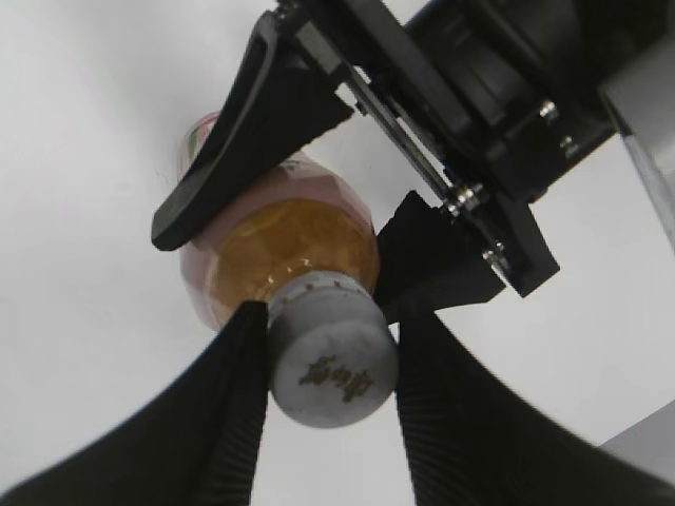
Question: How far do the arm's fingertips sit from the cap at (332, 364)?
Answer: Roughly 1.0cm.

